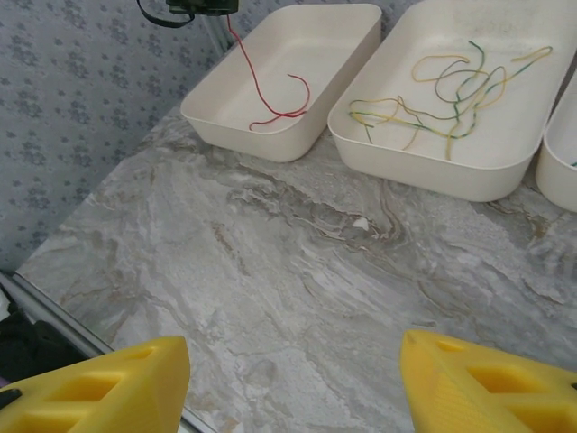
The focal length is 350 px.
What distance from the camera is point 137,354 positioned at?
3.17 inches

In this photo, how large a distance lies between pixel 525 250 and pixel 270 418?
12.87 inches

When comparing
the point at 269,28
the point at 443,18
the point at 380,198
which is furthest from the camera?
the point at 269,28

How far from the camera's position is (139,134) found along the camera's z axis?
2.662 ft

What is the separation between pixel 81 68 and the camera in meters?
0.671

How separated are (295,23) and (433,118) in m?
0.404

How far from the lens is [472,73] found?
22.23 inches

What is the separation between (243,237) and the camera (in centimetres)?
50.8

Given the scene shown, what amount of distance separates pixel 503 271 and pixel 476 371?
1.191ft

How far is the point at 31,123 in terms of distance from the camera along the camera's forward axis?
24.64 inches

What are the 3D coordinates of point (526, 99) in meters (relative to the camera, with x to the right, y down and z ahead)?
(0.340, -0.168, 0.499)

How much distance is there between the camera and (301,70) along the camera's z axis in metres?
0.715

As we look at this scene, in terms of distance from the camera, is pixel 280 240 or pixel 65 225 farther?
pixel 65 225

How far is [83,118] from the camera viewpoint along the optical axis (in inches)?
27.49

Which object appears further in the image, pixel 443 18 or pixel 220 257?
pixel 443 18

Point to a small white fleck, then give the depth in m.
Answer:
(360, 223), 0.466 m

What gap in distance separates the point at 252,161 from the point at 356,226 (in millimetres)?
230

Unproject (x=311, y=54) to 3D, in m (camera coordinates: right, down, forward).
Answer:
(0.046, -0.344, 0.743)
